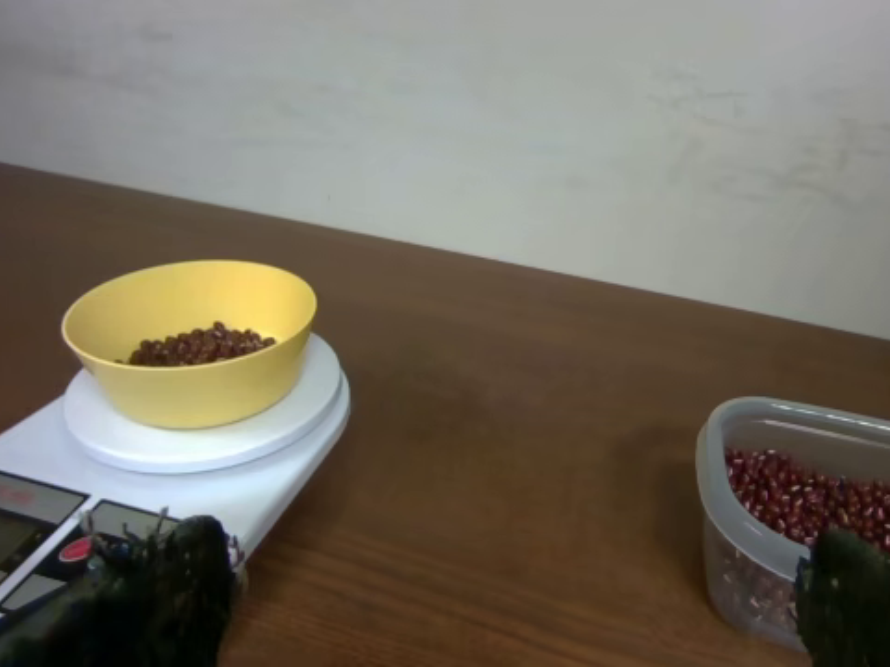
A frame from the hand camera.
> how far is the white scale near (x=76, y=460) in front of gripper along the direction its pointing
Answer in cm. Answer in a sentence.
The approach-axis offset between the TCP and the white scale is 16.9 cm.
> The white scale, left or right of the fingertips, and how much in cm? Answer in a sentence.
The TCP must translate sideways to align with the white scale, by 22.2 cm left.
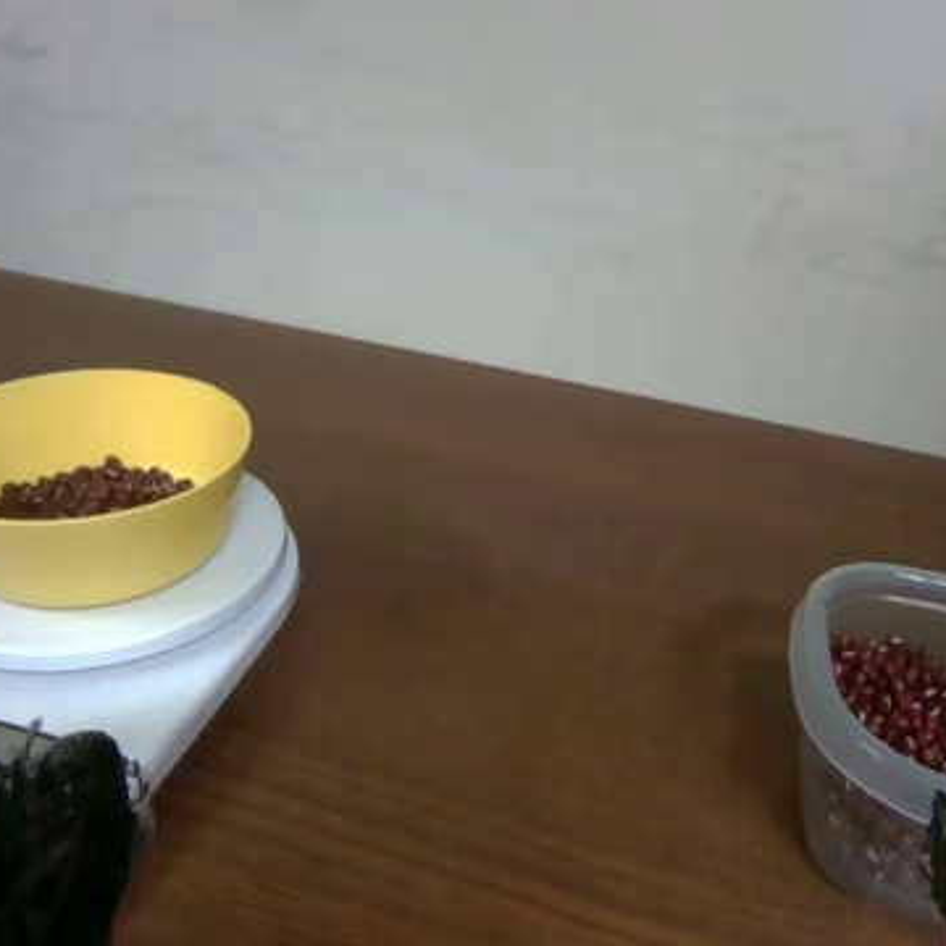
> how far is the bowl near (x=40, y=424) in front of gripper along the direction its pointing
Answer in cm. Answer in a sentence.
The approach-axis offset between the TCP and the bowl near (x=40, y=424) is 25.9 cm.
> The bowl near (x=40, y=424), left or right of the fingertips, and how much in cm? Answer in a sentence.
The TCP must translate sideways to align with the bowl near (x=40, y=424), by 21.3 cm left.
